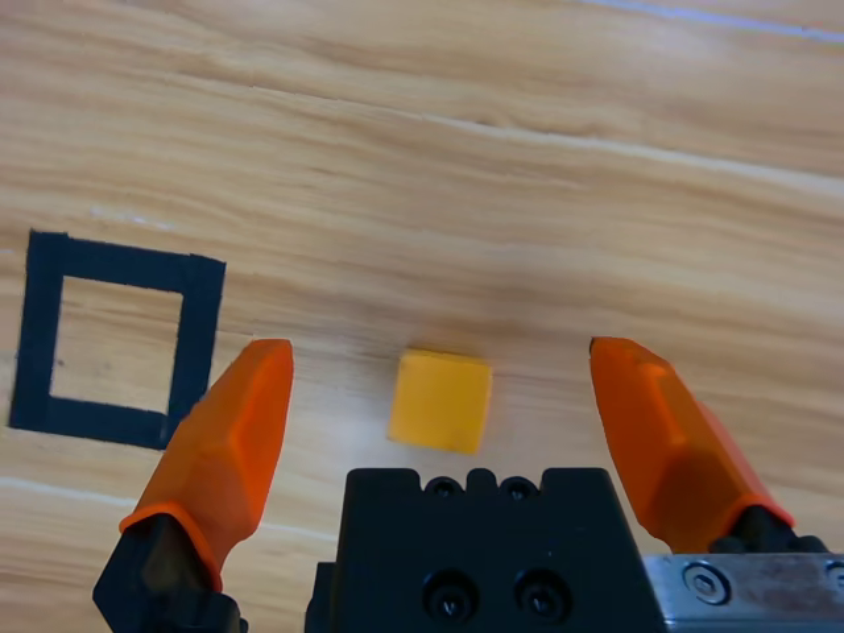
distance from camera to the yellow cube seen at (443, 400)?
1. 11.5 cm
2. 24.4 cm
2
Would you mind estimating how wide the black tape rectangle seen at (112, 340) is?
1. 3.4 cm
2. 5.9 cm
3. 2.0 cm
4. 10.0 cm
4
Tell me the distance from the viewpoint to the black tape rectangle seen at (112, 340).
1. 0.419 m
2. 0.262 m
2
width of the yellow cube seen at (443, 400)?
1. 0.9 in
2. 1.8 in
2
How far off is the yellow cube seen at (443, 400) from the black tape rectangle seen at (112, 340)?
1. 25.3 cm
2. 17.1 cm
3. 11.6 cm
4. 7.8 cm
2
